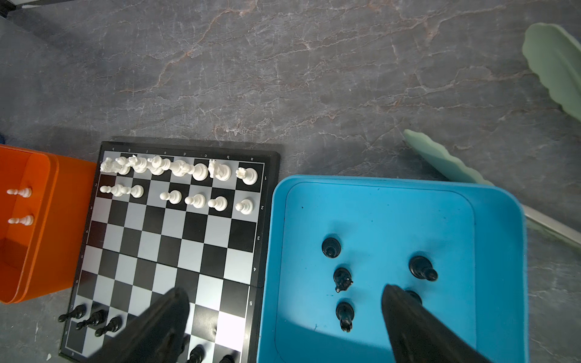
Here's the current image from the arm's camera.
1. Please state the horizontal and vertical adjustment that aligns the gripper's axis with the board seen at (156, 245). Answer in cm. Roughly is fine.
Left by 16 cm and down by 10 cm
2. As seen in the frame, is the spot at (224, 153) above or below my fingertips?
Above
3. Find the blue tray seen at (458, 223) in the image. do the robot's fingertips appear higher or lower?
Lower
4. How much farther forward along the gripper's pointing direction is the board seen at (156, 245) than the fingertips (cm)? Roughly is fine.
13 cm
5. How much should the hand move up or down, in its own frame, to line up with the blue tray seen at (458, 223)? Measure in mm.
Down by 33 mm
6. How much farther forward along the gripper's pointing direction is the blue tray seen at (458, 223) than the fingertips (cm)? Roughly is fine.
9 cm
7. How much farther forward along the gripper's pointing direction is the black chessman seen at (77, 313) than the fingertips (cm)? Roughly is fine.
11 cm
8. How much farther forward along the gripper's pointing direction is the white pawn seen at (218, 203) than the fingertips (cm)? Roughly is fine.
13 cm
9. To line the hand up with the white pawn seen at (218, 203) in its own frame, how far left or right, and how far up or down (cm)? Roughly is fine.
Left by 7 cm and down by 4 cm
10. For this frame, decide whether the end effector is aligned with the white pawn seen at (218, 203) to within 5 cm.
No
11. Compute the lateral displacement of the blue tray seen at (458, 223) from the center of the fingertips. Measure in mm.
Right by 167 mm
